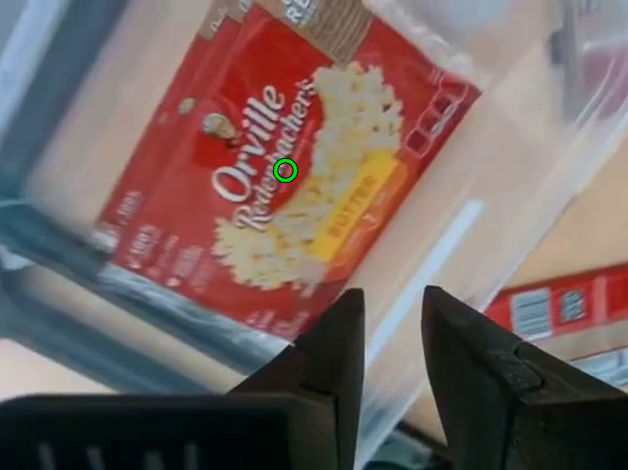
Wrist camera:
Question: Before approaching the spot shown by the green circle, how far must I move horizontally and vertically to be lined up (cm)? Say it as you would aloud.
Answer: Left: four centimetres, up: two centimetres

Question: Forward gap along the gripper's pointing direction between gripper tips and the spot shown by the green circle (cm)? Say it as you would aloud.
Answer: Seven centimetres

